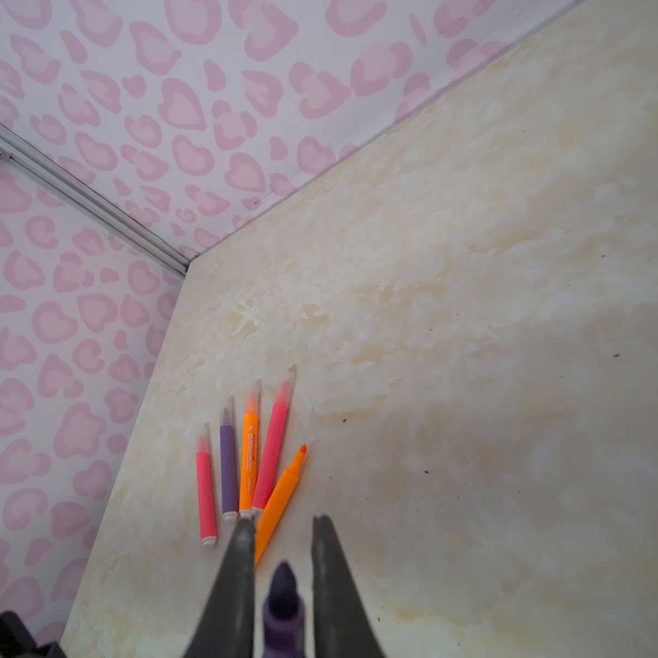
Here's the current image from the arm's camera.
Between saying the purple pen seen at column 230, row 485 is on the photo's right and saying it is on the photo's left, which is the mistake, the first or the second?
the first

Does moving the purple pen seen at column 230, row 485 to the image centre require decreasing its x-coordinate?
no

